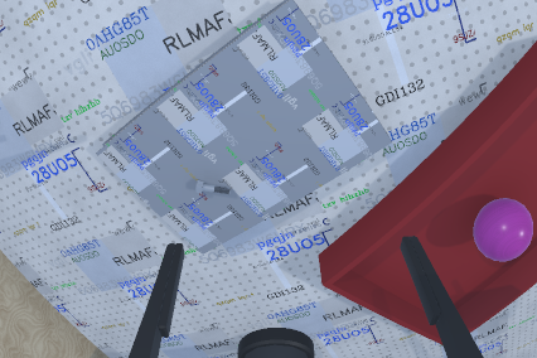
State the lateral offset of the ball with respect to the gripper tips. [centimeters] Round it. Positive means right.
19
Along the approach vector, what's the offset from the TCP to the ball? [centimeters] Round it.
13
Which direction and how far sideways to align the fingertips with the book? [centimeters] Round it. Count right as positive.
-2
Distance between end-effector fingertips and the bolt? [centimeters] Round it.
19
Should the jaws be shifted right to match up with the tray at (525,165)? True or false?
true
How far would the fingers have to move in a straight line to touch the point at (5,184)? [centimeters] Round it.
34
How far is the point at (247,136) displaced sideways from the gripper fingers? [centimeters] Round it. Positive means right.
-2
